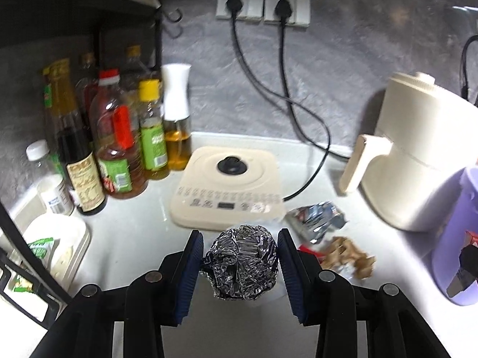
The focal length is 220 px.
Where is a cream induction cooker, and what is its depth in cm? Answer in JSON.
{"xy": [228, 187], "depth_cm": 35.8}
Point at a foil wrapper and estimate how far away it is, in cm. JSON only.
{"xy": [314, 221], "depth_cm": 29.7}
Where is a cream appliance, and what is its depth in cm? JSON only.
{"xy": [418, 123], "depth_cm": 24.4}
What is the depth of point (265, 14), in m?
0.326
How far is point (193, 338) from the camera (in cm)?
18.1
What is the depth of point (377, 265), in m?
0.262
